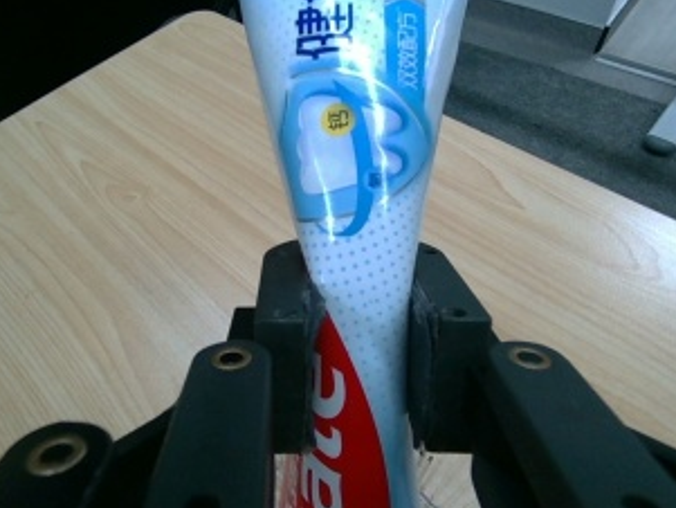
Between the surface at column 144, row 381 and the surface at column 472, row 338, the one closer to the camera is the surface at column 472, row 338.
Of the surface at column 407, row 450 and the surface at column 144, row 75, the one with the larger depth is the surface at column 144, row 75.
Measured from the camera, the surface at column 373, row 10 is 0.078 m away.
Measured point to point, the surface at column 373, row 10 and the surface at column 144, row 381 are 0.236 m apart.
